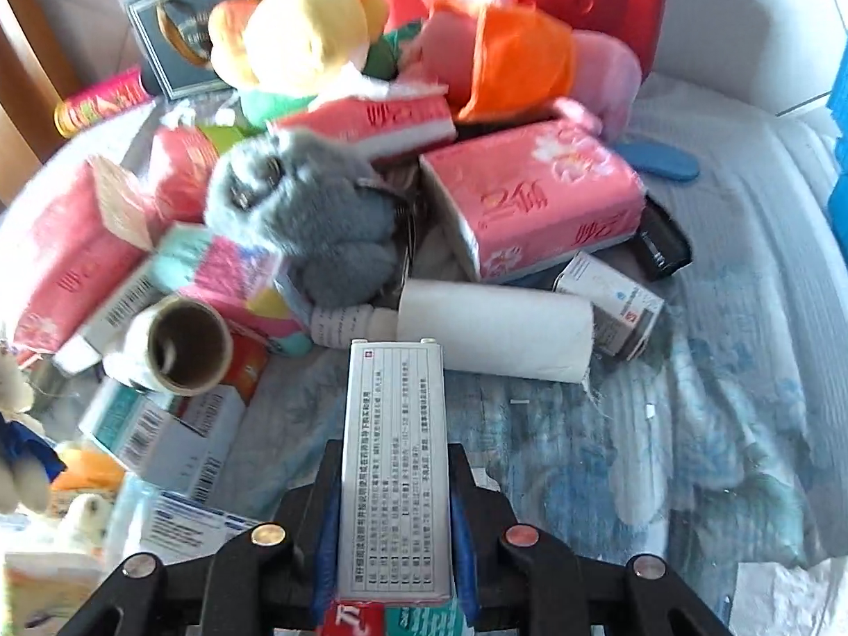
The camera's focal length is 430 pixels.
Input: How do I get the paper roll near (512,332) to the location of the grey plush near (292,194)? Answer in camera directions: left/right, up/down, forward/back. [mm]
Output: left by 103 mm, up by 61 mm and back by 21 mm
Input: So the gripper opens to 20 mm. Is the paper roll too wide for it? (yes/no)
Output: yes
